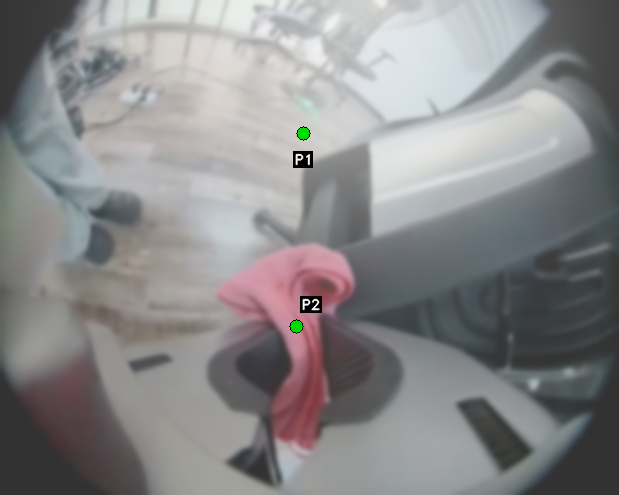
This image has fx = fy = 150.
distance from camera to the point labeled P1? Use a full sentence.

The point labeled P1 has a depth from the camera of 30.9 in.

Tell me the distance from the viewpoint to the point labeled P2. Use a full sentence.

The image puts the point labeled P2 at a depth of 3.3 in.

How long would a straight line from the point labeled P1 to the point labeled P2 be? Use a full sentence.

As the crow flies, the point labeled P1 to the point labeled P2 is 40.4 in.

